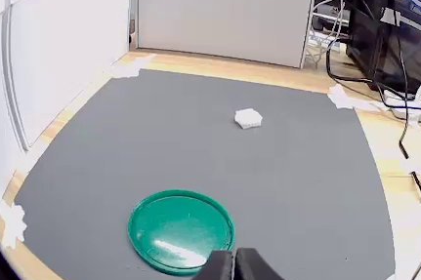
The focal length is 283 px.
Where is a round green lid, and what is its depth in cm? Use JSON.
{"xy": [181, 232], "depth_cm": 19.5}
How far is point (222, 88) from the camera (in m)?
0.42
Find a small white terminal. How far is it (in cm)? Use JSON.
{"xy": [248, 119], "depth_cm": 33.6}
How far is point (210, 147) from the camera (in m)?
0.30
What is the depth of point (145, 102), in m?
0.36
